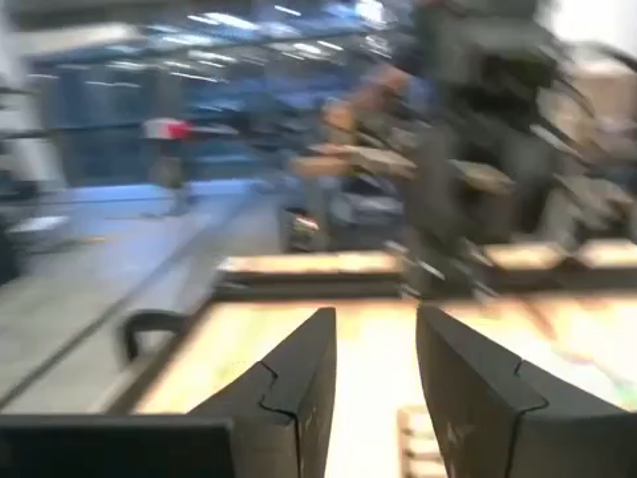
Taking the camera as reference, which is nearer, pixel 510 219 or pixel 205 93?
pixel 510 219

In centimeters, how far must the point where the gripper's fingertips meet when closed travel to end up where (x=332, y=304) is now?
56.2

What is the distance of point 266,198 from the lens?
4.661 metres

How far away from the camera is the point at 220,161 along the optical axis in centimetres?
463.5

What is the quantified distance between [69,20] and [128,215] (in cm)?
201.9

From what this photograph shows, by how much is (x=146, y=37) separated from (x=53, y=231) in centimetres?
209.7

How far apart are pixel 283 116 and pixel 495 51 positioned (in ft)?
14.142

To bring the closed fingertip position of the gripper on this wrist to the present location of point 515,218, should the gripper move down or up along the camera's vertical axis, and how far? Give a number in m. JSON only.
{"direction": "up", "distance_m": 0.032}

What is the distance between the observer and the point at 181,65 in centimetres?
441.1

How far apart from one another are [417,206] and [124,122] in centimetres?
505.0

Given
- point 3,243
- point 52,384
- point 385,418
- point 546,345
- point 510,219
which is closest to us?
point 510,219

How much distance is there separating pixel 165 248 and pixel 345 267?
3.271 m

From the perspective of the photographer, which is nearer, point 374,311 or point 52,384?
point 374,311

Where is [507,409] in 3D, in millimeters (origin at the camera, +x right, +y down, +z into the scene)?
(27, 24, 59)

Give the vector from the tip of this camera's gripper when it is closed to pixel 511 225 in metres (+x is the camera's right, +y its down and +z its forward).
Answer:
(0.101, -0.029, 0.145)

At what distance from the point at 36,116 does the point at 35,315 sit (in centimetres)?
255.6

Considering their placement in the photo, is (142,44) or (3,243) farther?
(142,44)

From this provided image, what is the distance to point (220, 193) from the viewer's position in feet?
15.513

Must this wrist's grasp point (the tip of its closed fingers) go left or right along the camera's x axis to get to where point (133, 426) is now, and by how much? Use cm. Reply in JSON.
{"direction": "left", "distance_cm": 3.1}

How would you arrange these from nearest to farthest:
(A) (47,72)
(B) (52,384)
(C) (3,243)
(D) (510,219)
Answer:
(D) (510,219) → (B) (52,384) → (C) (3,243) → (A) (47,72)

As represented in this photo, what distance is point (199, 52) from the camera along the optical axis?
14.245 feet

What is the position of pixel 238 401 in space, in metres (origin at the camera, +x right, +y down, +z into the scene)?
(-0.011, 0.023, 0.061)

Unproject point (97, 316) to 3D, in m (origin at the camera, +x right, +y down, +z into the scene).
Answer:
(-1.338, 0.472, 2.663)

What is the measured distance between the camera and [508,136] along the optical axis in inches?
10.04

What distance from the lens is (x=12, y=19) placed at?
4.493 metres

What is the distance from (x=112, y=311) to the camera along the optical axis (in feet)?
8.869

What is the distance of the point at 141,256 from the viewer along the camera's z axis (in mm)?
3610
